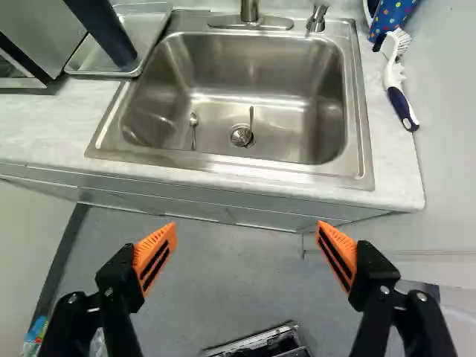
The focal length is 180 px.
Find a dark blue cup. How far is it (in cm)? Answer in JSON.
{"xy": [104, 34], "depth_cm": 42.2}
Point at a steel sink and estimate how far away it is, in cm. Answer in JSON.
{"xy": [285, 123], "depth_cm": 66.9}
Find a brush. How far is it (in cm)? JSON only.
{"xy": [396, 78], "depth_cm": 42.0}
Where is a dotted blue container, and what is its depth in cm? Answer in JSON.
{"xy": [400, 14], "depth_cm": 40.4}
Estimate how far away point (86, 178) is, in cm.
44.1
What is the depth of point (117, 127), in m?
0.43
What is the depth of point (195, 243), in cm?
118.6
